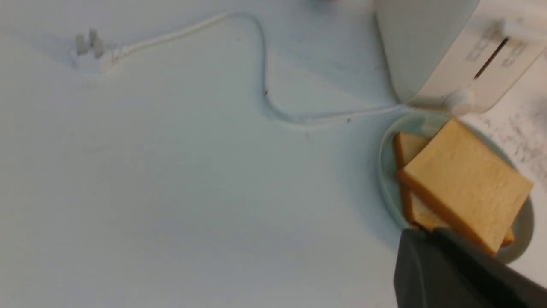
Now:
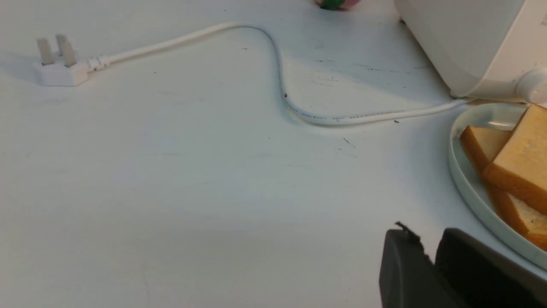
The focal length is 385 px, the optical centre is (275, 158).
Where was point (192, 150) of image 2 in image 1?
[191, 136]
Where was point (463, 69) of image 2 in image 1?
[407, 83]
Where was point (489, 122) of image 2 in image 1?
[420, 126]
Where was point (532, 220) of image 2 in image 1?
[420, 214]
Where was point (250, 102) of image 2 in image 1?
[238, 95]
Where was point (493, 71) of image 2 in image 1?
[427, 90]
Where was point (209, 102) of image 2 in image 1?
[206, 94]
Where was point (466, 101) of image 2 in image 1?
[406, 105]
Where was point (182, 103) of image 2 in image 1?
[185, 93]
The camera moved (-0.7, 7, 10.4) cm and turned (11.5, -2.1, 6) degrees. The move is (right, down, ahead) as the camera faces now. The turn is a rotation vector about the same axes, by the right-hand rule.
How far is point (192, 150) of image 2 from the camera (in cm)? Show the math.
Match in image 1: (191, 136)
Lens distortion: small
Without the rotation = (191, 136) rotated by (-11.5, 2.1, -6) degrees = (207, 222)
Parallax in y = 222 - 150 = 72 px
Pixels from centre = 222 - 158 = 64 px
Depth = (focal length * move down - pixels from centre * move ahead) / parallax = (385 * 7 - 64 * 10.4) / 72 = (2695 - 665.6) / 72 = 2029.4 / 72 = 28.2 cm
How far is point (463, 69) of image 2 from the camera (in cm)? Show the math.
Match in image 1: (407, 83)
Lens distortion: small
Without the rotation = (407, 83) rotated by (-11.5, 2.1, -6) degrees = (415, 147)
Parallax in y = 147 - 69 = 78 px
Pixels from centre = 147 - 158 = -11 px
Depth = (focal length * move down - pixels from centre * move ahead) / parallax = (385 * 7 - (-11) * 10.4) / 78 = (2695 - (-114.4)) / 78 = 2809.4 / 78 = 36.0 cm
